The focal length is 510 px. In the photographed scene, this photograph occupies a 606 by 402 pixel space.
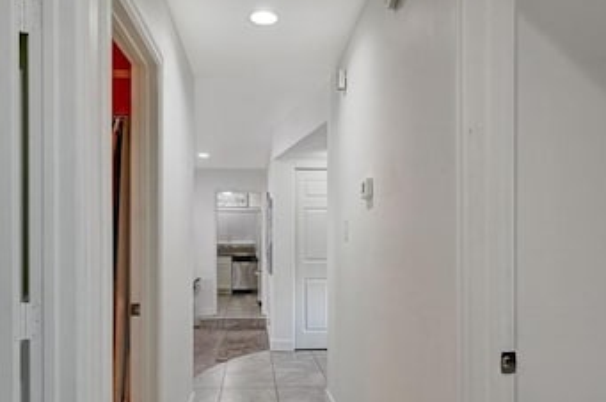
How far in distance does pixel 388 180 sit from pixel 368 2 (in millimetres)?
962

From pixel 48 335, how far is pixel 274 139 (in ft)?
15.3

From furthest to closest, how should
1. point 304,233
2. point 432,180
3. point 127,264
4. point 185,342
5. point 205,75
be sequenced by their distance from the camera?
1. point 304,233
2. point 205,75
3. point 185,342
4. point 127,264
5. point 432,180

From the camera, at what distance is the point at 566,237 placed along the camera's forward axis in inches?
59.7

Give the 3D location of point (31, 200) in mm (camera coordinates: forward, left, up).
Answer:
(1278, 693, -1)

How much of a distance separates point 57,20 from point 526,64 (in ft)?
4.25

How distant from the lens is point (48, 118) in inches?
51.1

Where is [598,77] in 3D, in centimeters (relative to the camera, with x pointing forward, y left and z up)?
(157, -86, 36)

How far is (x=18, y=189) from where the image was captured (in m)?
1.24

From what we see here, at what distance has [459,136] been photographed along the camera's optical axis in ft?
4.65

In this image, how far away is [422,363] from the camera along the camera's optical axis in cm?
172

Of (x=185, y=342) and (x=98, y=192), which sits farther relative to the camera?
(x=185, y=342)

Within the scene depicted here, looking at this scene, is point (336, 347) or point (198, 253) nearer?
point (336, 347)

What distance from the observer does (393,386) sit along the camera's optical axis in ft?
6.82

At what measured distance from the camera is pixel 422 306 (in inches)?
68.2

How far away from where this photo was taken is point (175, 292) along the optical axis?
2840mm

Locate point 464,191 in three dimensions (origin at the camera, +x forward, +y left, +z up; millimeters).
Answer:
(1385, -428, 21)

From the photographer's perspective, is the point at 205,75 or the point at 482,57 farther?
the point at 205,75

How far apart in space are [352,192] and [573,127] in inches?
60.4

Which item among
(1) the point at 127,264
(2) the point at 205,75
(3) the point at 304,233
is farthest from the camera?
(3) the point at 304,233

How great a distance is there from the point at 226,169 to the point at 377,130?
5963 mm

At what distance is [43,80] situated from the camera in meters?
1.30

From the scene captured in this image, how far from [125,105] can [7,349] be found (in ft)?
6.48
